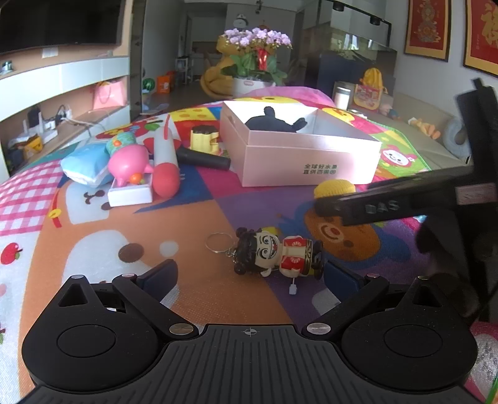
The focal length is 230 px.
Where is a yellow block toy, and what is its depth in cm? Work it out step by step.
Position in the image: (204, 138)
Endpoints: (190, 139), (217, 140)
Span in the image = √((217 - 190)² + (140 - 139)²) = 27 px
Physical span ≈ 3.8 cm
Depth = focal length × physical span / span in the image = 230 × 3.8 / 27 = 32.4 cm
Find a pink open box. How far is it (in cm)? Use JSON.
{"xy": [280, 162], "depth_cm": 26.2}
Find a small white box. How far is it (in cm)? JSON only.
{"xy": [131, 193], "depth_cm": 21.7}
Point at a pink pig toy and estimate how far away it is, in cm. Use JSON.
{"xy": [128, 163], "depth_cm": 22.8}
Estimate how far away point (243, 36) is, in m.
1.06
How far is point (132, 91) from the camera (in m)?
2.09
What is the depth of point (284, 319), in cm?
14.0
